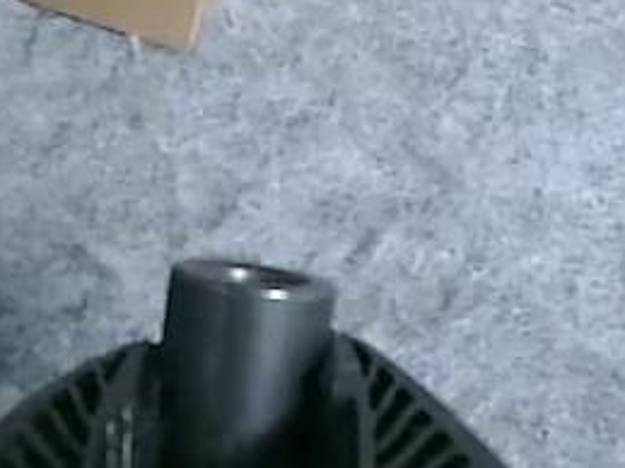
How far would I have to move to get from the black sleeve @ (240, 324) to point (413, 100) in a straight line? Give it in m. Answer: 0.130 meters.
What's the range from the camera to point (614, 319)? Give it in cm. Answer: 22.2 centimeters.
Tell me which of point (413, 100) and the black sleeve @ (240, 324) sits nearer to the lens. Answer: The black sleeve @ (240, 324).
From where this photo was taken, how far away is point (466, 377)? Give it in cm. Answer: 20.7 centimeters.
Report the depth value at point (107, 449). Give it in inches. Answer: 4.3 inches.
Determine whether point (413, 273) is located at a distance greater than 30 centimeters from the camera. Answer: Nope.
